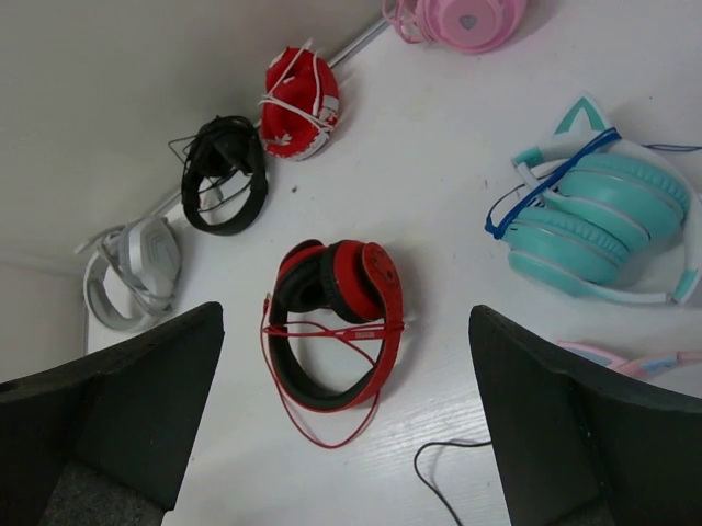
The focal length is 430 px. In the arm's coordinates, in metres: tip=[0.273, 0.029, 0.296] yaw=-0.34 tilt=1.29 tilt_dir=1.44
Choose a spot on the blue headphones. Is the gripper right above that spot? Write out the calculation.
Blue headphones: pixel (615, 197)
Where the gripper would land: (550, 374)
Offset right in the image ≈ 0.078 m
Offset up in the image ≈ 0.111 m
Image right, in the arm's axes = (cos(yaw), sin(yaw)) = (cos(-0.34), sin(-0.34)) = (0.943, -0.333)
Image up, in the arm's axes = (-sin(yaw), cos(yaw)) = (0.333, 0.943)
Move = offset right · image right + offset up · image up = 0.078 · (0.943, -0.333) + 0.111 · (0.333, 0.943) = (0.111, 0.079) m
Target = tip + move = (0.273, 0.029) + (0.111, 0.079) = (0.384, 0.108) m
Length of the move = √(0.111² + 0.079²) = 0.136 m
Lined up (within 0.02 m)? 0.136 ≥ 0.02, so no
